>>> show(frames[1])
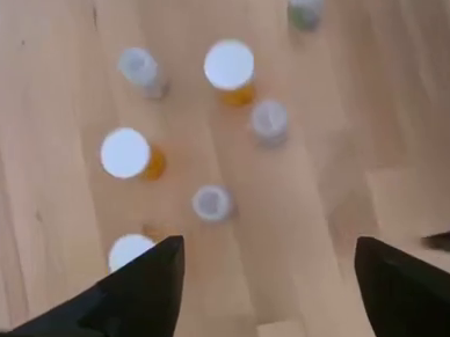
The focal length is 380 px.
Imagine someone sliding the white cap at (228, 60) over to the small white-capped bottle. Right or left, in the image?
left

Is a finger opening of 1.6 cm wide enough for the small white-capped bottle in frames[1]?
No.

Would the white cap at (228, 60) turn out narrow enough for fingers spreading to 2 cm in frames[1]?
No.

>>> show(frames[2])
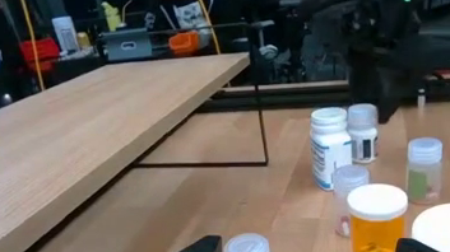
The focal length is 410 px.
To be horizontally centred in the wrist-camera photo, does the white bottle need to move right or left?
left

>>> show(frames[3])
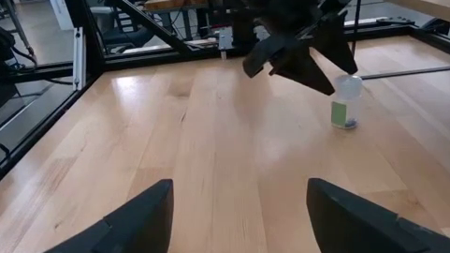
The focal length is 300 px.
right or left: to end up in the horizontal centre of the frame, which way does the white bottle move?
left

